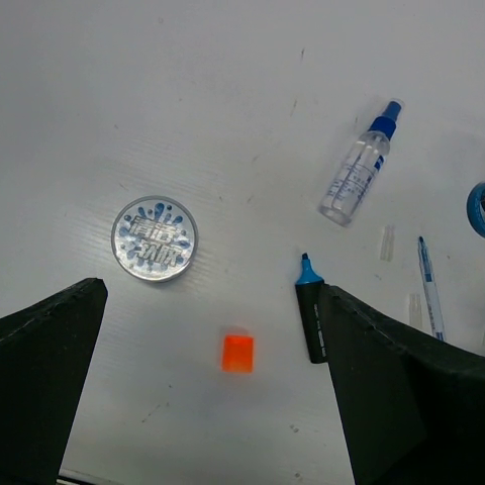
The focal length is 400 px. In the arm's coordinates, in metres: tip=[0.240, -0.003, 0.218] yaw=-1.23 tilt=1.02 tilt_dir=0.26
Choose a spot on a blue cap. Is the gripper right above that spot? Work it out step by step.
Blue cap: at (383, 123)
Going straight down, the gripper lands at: (188, 295)
Error right in the image: about 0.178 m
Error up in the image: about 0.162 m
Image right, in the arm's axes = (cos(yaw), sin(yaw)) = (cos(-1.23), sin(-1.23)) = (0.334, -0.942)
Image up, in the arm's axes = (-sin(yaw), cos(yaw)) = (0.942, 0.334)
Move = error right * image right + error up * image up = 0.178 * (0.334, -0.942) + 0.162 * (0.942, 0.334) = (0.212, -0.114) m
New position = tip + move = (0.240, -0.003) + (0.212, -0.114) = (0.452, -0.117) m
Distance to move = sqrt(0.212^2 + (-0.114)^2) = 0.241 m
Lined up (within 0.02 m)? 0.241 >= 0.02, so no
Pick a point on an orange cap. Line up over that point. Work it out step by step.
Orange cap: at (237, 346)
Going straight down, the gripper lands at: (188, 295)
Error right in the image: about 0.044 m
Error up in the image: about -0.043 m
Image right, in the arm's axes = (cos(yaw), sin(yaw)) = (cos(-1.23), sin(-1.23)) = (0.334, -0.942)
Image up, in the arm's axes = (-sin(yaw), cos(yaw)) = (0.942, 0.334)
Move = error right * image right + error up * image up = 0.044 * (0.334, -0.942) + (-0.043) * (0.942, 0.334) = (-0.026, -0.056) m
New position = tip + move = (0.240, -0.003) + (-0.026, -0.056) = (0.214, -0.059) m
Distance to move = sqrt((-0.026)^2 + (-0.056)^2) = 0.062 m
Lined up before moving (within 0.02 m)? 0.062 >= 0.02, so no
